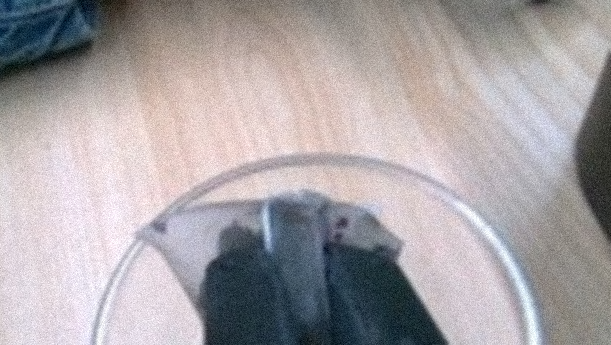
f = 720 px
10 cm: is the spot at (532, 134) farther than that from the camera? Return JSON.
{"estimate": true}

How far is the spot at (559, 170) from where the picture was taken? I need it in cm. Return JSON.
{"estimate_cm": 23.8}

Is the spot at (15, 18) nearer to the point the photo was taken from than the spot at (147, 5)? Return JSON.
{"estimate": true}

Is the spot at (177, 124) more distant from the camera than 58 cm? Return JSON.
{"estimate": false}

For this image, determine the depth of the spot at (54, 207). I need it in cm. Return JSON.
{"estimate_cm": 24.4}

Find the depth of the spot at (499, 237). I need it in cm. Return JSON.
{"estimate_cm": 22.5}

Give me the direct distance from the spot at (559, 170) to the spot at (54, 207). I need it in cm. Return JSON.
{"estimate_cm": 16.7}

